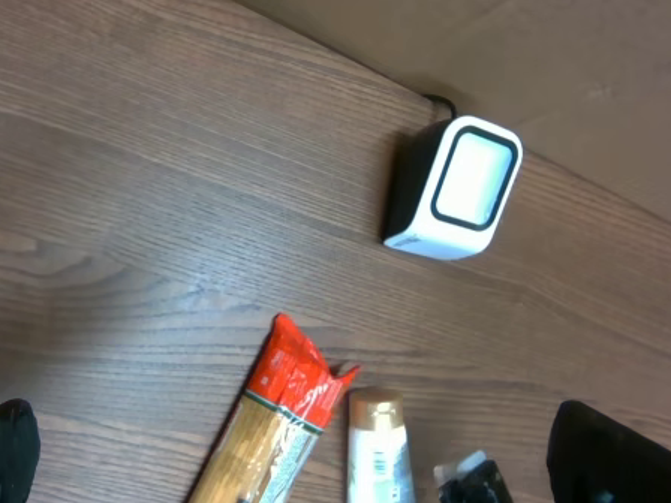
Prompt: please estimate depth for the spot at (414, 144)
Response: Approximately 47.8 cm.

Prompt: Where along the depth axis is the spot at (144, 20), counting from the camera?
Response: The depth is 39.5 cm.

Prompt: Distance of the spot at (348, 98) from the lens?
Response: It's 48.3 cm away.

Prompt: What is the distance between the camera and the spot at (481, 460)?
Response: Approximately 38.7 cm.

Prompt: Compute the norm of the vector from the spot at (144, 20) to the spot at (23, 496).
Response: approx 40.4 cm

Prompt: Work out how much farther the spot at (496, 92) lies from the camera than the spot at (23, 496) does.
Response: Close to 40.9 cm.

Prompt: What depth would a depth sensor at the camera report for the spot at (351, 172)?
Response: Roughly 48.0 cm from the viewpoint.

